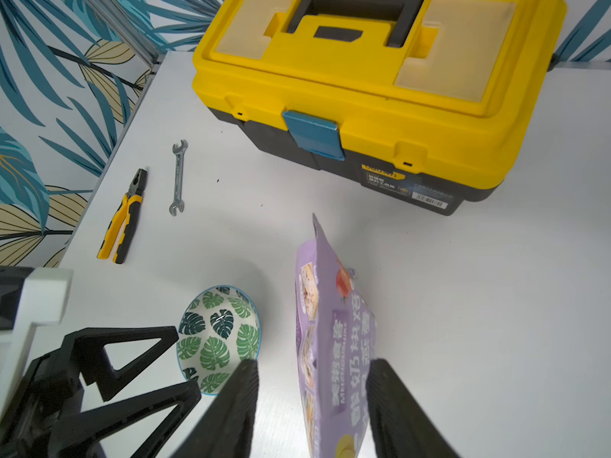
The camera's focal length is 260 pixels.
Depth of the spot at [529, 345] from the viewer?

28 centimeters

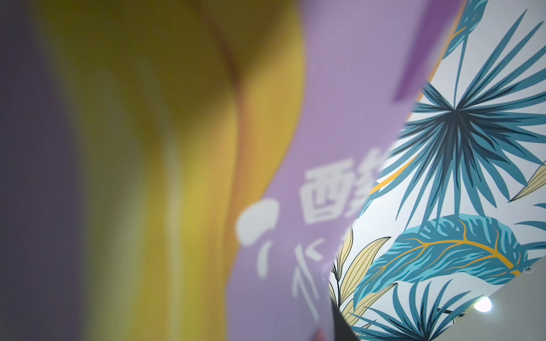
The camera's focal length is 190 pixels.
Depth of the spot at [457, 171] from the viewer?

51 centimeters

